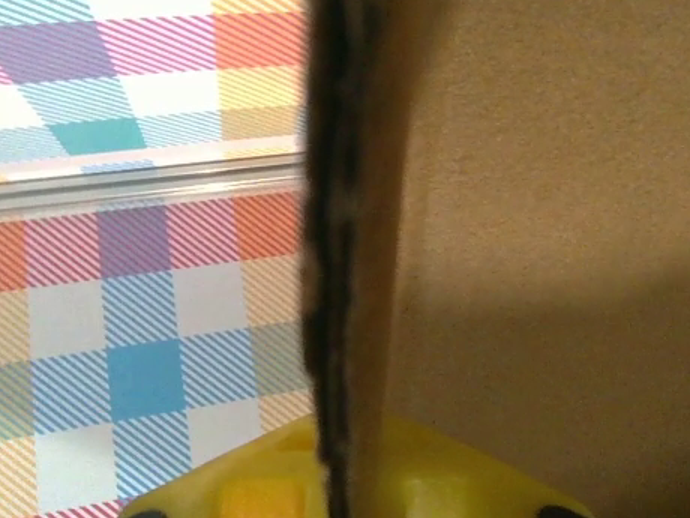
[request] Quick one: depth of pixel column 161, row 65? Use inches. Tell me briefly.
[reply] About 20.1 inches from the camera.
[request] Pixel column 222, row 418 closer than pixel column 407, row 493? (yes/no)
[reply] no
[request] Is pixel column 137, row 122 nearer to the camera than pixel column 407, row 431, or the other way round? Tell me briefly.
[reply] pixel column 407, row 431
